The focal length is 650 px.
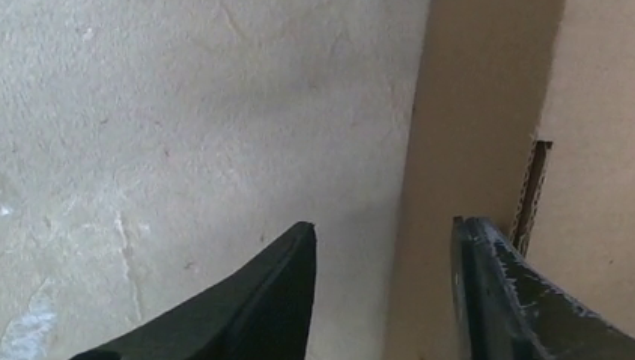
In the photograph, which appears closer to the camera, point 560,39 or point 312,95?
point 560,39

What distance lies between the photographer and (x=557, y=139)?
12.6 centimetres

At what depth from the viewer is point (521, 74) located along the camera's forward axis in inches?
5.02

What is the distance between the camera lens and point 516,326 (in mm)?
86

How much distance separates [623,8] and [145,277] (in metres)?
0.148

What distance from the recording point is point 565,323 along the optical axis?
0.086 meters

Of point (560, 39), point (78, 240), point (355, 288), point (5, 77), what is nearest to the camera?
point (560, 39)

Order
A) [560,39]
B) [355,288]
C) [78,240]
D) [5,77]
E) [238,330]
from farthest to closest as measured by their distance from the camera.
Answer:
[355,288], [78,240], [5,77], [560,39], [238,330]

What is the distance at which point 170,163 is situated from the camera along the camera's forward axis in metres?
0.184

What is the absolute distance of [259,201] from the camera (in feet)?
0.636

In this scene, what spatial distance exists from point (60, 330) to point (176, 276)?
34mm

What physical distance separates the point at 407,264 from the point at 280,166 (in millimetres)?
49

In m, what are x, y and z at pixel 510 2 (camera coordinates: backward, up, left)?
(-0.130, 0.038, -0.041)

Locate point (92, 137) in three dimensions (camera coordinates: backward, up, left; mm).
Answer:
(-177, 11, 56)

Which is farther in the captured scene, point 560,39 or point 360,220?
point 360,220

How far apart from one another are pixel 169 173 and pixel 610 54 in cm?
11.9

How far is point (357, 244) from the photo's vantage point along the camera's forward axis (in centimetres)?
20.7

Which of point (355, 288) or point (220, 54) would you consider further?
point (355, 288)

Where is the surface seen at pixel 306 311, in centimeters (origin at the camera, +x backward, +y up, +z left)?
(-14.0, -2.7, 0.2)

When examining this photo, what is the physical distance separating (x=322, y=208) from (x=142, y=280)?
55mm

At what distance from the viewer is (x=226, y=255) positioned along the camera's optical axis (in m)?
0.200

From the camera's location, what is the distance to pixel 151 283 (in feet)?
0.653

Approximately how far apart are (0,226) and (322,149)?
85 mm
